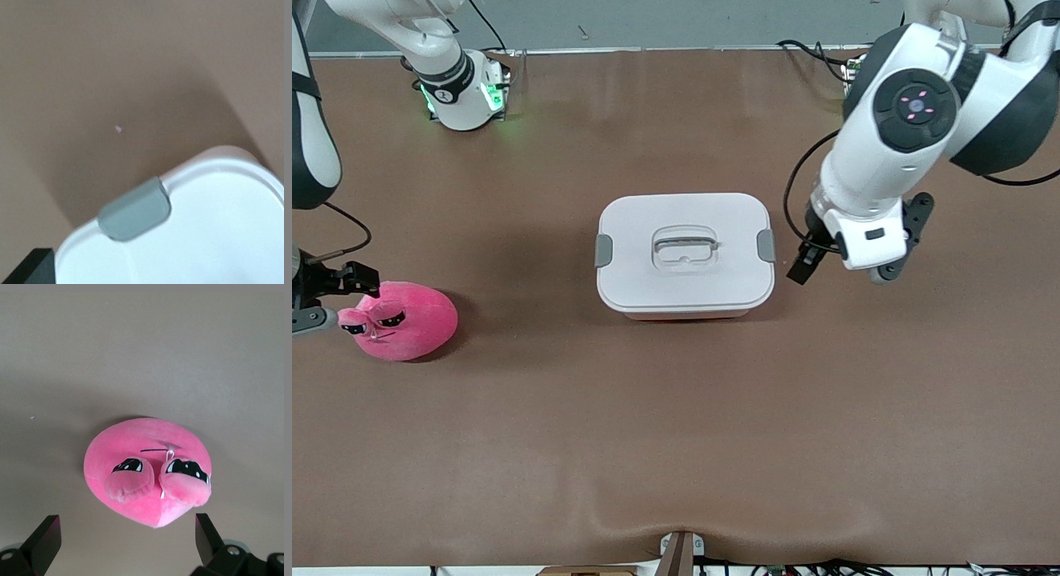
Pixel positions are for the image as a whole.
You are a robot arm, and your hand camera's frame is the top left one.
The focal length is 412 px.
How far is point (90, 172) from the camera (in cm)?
51.4
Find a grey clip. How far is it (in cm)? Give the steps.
Position in the image: (136, 209)
Edges: (124, 193), (146, 231)
Apparent span = √((146 − 124)² + (231 − 193)²) = 44 px
Real span ≈ 3.7 cm
Depth = focal length × real span / apparent span = 412 × 3.7 / 44 = 34.6 cm
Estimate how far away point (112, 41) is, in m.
0.478
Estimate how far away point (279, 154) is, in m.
0.490
